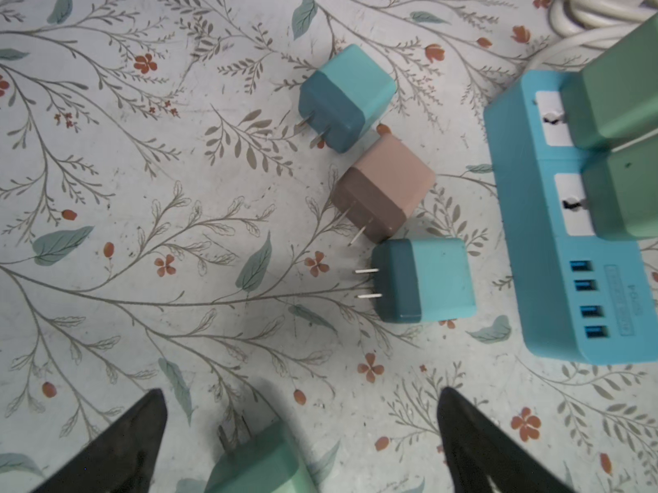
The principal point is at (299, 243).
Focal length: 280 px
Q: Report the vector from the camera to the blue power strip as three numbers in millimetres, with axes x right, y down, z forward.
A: (148, 19, 146)
